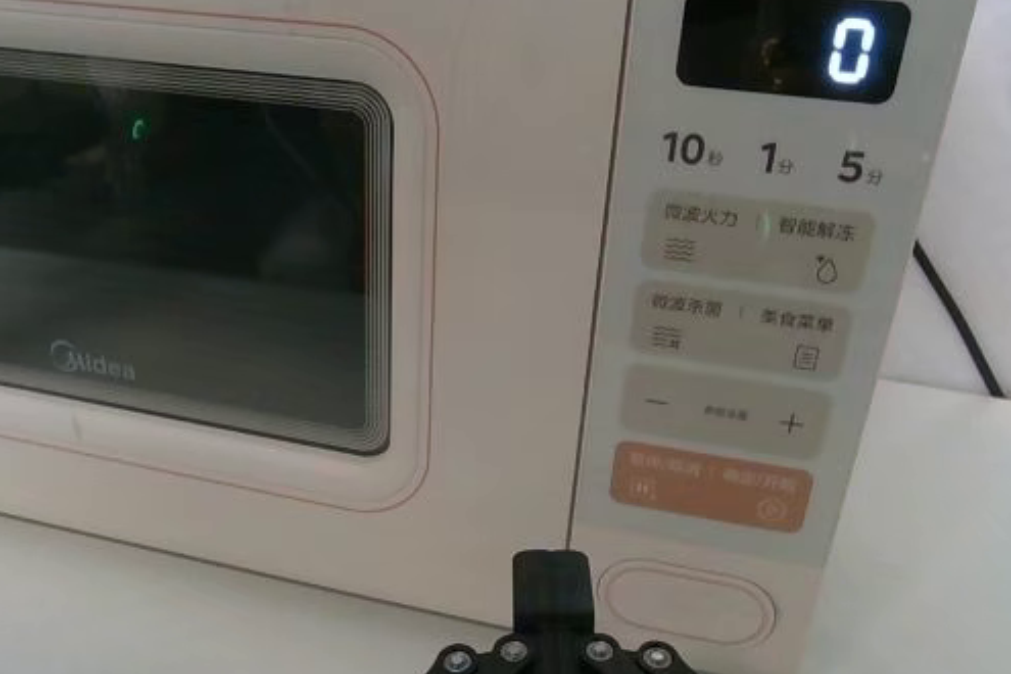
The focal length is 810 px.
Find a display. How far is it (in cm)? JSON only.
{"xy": [793, 45], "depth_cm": 19.6}
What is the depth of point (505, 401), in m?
0.251
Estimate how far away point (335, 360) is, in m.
0.265
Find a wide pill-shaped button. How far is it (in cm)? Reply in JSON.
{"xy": [687, 601], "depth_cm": 26.3}
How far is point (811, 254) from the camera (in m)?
0.213
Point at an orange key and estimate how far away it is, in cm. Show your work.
Pixel: (713, 485)
Endpoints: (614, 470), (807, 503)
Apparent size = sqrt((807 - 614)**2 + (503 - 470)**2) = 196 px
Actual size ~ 5.8 cm
Depth = focal length * actual size / apparent size = 810 * 5.8 / 196 = 24.0 cm
